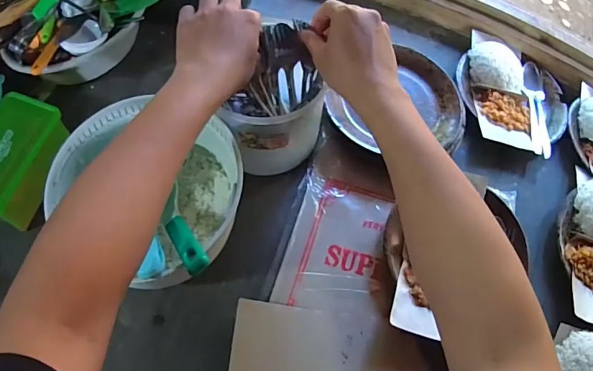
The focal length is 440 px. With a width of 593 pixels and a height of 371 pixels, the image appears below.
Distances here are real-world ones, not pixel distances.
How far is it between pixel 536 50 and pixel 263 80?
464mm

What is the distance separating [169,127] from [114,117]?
16.6 cm

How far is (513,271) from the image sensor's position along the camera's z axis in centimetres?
28.2

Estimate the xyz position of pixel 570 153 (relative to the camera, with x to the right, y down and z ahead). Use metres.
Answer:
(0.417, -0.057, 0.584)

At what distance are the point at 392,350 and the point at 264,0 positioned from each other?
567 millimetres

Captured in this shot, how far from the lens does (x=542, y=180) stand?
1.881 ft

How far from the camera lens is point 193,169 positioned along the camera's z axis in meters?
0.520

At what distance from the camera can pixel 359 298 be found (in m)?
0.488

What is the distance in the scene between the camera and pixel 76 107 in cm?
60.1

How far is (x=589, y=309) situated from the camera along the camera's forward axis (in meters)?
0.450

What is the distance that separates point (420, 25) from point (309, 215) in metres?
0.387

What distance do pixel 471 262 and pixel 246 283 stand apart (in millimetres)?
278

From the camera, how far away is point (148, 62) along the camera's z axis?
0.627 meters

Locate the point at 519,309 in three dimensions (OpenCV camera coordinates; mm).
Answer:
(154, 82, 267)

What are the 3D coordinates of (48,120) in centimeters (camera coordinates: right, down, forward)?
(-31.4, -8.9, 49.6)

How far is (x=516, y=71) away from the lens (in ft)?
2.003

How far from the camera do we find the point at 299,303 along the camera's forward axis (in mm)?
482
